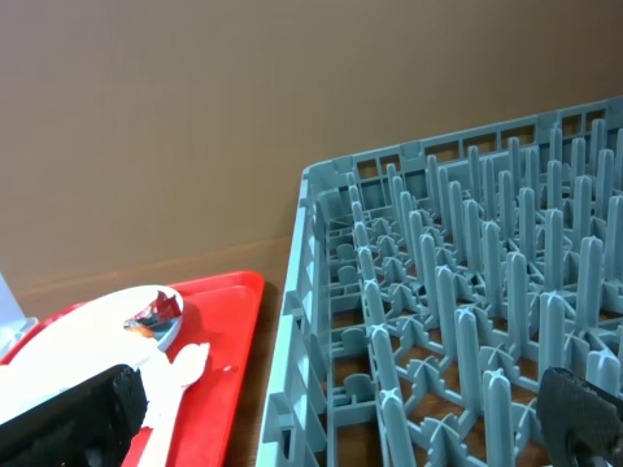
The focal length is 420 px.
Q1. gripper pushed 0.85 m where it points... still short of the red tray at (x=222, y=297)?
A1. Nope.

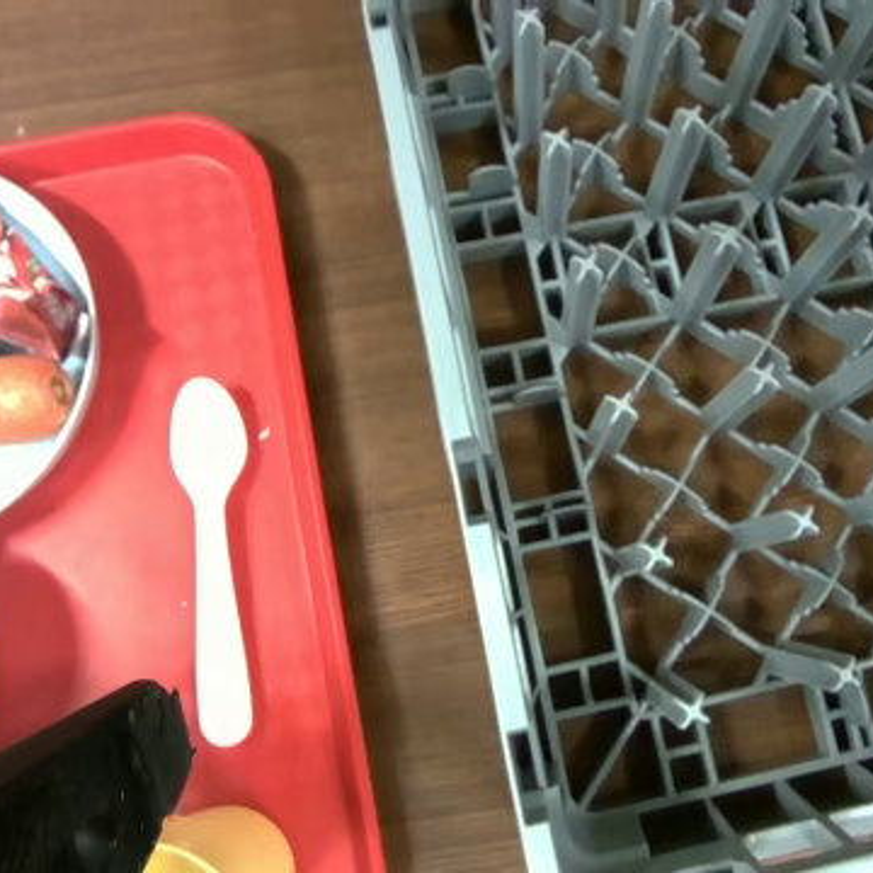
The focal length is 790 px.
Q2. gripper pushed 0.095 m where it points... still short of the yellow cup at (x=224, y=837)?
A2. Yep.

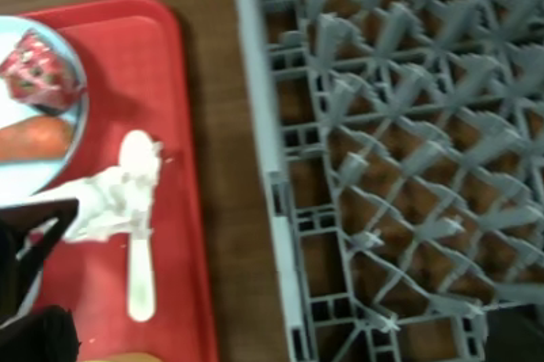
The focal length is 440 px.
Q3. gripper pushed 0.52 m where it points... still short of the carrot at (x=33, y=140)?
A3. Nope.

